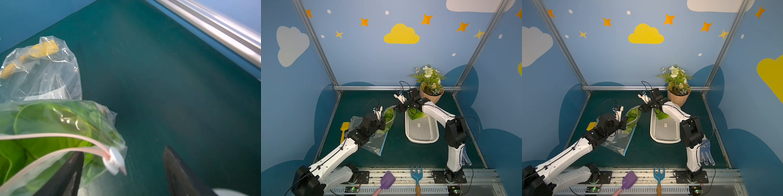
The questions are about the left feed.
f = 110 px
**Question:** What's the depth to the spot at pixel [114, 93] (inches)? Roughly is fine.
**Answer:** Maybe 12 inches.

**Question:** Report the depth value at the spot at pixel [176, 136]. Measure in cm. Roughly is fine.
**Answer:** That's 25 centimetres.

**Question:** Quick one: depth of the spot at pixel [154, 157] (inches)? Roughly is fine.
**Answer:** 9 inches, roughly.

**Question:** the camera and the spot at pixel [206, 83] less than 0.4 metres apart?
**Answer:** Yes.

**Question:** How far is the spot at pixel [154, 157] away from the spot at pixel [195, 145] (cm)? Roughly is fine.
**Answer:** 9 centimetres

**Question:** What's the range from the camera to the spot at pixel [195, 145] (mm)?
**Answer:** Approximately 245 millimetres.

